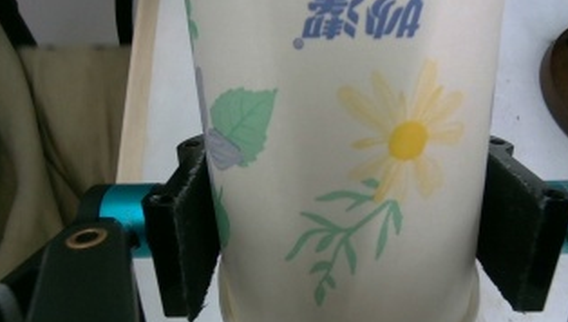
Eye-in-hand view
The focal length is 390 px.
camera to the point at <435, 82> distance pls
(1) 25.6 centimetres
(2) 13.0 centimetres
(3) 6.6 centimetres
3
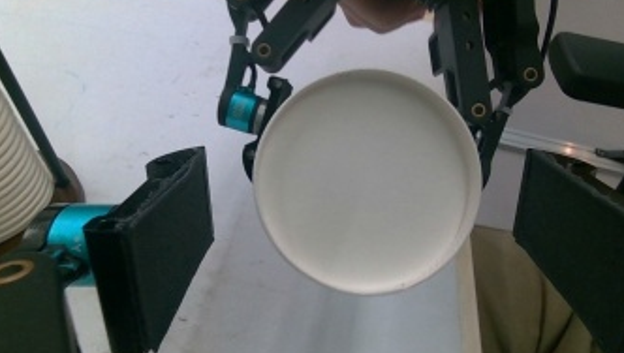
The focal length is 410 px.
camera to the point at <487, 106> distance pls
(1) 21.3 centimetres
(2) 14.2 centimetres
2
